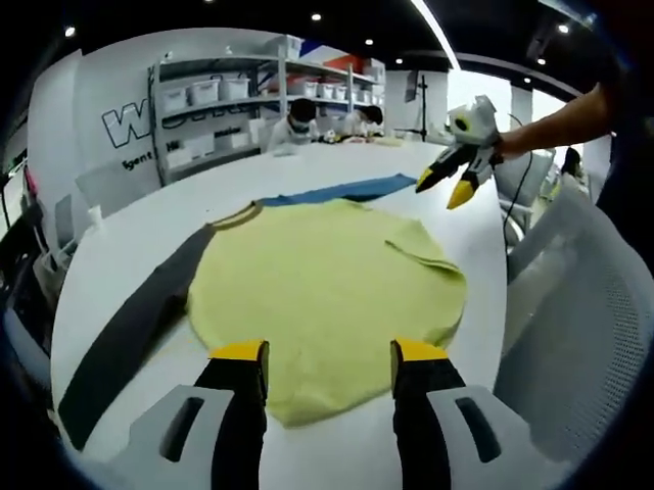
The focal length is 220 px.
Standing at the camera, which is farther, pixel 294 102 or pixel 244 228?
pixel 294 102

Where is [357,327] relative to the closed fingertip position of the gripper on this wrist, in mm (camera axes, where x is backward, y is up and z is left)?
(-70, -28, -27)

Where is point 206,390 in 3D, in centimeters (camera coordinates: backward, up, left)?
(-5.5, -5.2, 4.4)

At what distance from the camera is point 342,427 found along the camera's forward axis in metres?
0.116

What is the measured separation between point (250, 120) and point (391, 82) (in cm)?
475.9

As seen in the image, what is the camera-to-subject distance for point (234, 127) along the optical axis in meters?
2.393

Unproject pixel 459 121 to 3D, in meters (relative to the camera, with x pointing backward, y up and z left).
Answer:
(-0.253, 0.189, -0.198)

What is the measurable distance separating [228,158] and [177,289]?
2.703 metres

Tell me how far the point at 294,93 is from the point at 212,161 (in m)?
1.516

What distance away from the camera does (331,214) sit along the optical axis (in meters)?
0.396

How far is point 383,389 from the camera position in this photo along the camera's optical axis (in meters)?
0.140

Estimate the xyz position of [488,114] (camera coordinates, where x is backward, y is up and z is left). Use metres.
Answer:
(-0.218, 0.195, -0.238)

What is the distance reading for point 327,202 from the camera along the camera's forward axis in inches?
17.08

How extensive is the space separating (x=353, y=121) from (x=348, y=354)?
248.5cm

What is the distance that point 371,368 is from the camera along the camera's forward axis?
158 mm

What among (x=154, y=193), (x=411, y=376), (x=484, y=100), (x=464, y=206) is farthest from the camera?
(x=154, y=193)

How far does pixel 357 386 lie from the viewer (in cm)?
14.4

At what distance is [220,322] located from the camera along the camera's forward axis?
0.194 m

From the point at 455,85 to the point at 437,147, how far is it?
4691 millimetres

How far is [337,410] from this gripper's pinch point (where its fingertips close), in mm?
74

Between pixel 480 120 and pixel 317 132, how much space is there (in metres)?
1.860

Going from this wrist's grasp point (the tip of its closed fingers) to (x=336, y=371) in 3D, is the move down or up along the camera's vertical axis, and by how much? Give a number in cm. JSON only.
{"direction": "down", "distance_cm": 5.4}

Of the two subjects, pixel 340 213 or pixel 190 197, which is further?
pixel 190 197

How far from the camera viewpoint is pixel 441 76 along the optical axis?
3827 millimetres

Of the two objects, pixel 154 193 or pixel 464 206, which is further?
pixel 154 193

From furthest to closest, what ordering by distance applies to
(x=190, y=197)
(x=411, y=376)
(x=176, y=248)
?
(x=190, y=197), (x=176, y=248), (x=411, y=376)

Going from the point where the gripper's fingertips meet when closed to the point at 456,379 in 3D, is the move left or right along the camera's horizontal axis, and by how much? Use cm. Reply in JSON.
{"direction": "right", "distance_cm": 5.3}
